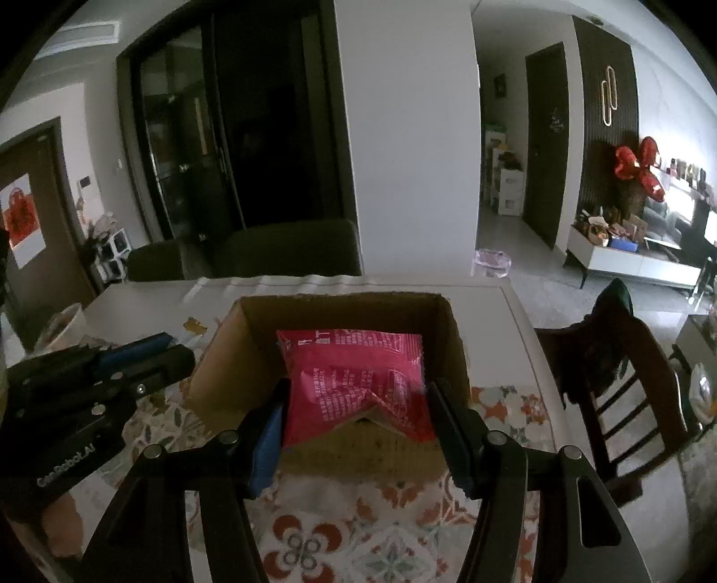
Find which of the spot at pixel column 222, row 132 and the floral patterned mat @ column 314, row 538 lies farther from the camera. The spot at pixel column 222, row 132
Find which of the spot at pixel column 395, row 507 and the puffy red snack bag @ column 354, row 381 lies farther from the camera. The spot at pixel column 395, row 507
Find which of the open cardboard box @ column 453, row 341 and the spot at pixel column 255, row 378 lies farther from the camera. The spot at pixel column 255, row 378
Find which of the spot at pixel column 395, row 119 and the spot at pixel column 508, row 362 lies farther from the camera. The spot at pixel column 395, row 119
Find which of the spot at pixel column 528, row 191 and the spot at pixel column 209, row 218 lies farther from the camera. The spot at pixel column 528, row 191
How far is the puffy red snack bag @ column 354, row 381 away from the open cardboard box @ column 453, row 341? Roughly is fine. 15 cm
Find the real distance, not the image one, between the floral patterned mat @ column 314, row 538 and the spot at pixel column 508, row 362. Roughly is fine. 36 cm
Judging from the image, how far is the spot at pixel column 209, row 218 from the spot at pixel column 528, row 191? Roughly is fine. 323 cm
